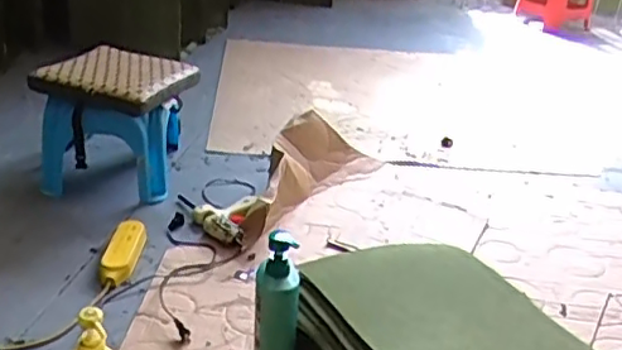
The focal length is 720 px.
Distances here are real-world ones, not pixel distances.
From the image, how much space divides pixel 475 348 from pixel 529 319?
141 millimetres

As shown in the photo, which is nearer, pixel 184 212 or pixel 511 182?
pixel 184 212

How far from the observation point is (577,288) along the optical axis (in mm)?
1440

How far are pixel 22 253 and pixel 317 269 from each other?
1.940ft

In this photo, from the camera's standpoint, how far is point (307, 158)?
169.3 centimetres

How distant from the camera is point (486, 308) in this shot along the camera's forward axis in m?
1.118

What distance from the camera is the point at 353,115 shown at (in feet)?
7.224

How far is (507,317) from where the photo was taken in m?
1.107

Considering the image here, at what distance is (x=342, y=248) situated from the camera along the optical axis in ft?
4.891

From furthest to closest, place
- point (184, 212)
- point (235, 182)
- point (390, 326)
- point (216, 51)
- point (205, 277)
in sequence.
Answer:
point (216, 51) > point (235, 182) > point (184, 212) > point (205, 277) > point (390, 326)

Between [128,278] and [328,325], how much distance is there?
0.439m

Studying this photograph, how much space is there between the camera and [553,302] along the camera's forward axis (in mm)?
1395

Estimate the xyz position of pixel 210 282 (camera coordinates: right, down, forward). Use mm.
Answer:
(-192, 204, 1358)

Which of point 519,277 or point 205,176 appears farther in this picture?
point 205,176

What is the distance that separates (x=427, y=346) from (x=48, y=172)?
0.949 m

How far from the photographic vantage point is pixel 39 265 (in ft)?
4.463

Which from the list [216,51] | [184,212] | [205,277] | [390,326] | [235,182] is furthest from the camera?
[216,51]

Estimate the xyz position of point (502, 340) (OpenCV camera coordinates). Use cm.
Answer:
(28.0, 24.2, 105.3)

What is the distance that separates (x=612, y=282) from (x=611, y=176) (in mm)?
576

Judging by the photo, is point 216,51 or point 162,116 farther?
point 216,51

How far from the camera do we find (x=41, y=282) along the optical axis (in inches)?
52.46

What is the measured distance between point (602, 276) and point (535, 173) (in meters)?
0.488

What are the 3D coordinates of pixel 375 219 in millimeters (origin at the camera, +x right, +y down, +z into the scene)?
(143, 98, 1594)
